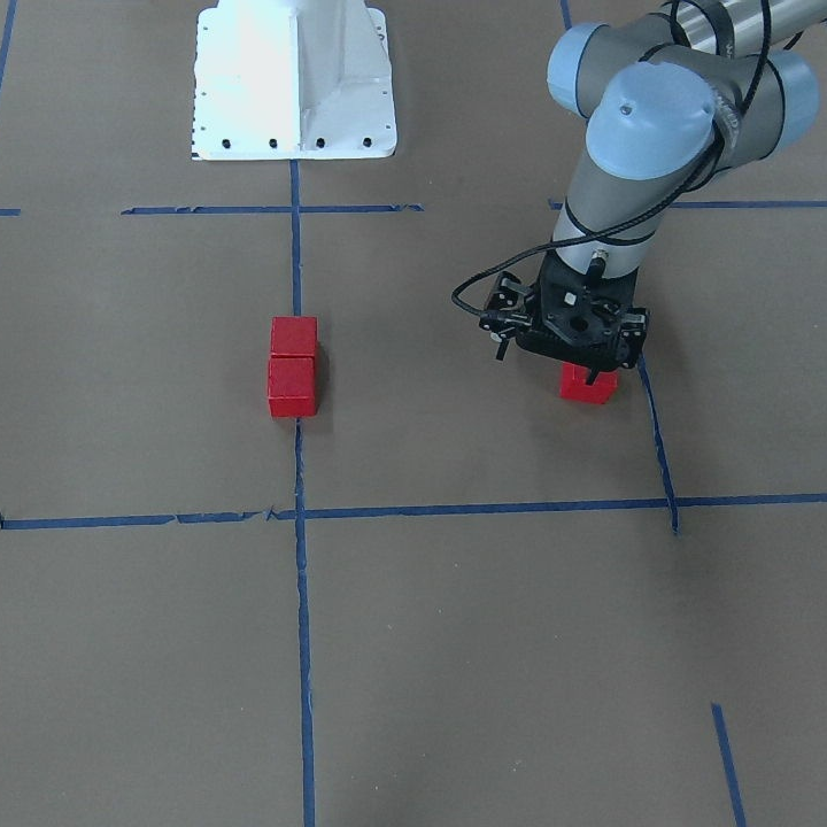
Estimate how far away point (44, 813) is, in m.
0.714
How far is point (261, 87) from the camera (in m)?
1.033
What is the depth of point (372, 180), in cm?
101.9
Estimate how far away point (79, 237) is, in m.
0.966
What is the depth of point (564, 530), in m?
0.841
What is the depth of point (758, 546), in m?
0.844
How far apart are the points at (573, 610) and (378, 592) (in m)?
0.200
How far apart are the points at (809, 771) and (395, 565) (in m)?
0.436
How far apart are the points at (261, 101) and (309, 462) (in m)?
0.505
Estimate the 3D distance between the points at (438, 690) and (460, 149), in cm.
68.7
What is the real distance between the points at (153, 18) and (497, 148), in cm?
52.3
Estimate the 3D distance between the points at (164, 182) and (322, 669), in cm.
62.9
